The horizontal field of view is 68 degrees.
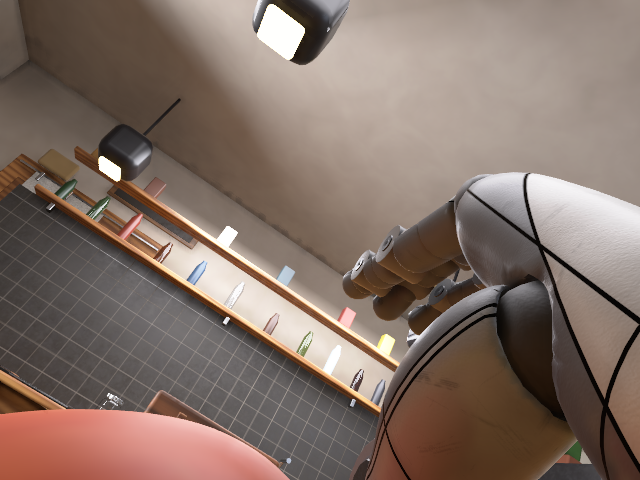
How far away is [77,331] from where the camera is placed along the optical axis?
3.099 metres

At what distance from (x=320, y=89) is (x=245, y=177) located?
4.406 feet

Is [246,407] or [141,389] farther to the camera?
[246,407]

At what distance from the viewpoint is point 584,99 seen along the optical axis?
229.2 cm

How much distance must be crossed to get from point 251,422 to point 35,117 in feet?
10.152

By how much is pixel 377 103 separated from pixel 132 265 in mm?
2036

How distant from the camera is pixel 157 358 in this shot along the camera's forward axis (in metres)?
3.228

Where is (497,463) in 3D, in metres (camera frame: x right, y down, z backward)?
(0.030, 0.038, -0.081)

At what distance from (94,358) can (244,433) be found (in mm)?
1115

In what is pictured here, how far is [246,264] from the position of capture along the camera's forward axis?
3.603m

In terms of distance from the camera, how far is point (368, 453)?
0.110 meters

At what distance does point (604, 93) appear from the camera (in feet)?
7.315

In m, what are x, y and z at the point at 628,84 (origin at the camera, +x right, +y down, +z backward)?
(1.400, -0.706, -2.153)

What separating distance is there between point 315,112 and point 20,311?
2.283 m

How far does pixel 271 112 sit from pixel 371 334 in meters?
2.300

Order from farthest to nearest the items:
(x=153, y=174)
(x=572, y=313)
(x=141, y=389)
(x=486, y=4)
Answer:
(x=153, y=174) > (x=141, y=389) > (x=486, y=4) > (x=572, y=313)

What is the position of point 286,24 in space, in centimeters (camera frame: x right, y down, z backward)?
(-12.0, -77.5, -170.6)

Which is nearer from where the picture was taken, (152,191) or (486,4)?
(486,4)

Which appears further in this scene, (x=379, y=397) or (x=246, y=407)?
(x=379, y=397)

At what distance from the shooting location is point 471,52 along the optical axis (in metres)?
2.364

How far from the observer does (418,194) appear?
3296mm

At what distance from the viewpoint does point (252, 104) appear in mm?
3352

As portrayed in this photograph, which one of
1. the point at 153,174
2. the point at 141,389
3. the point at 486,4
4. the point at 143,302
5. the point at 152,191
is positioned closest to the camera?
the point at 486,4
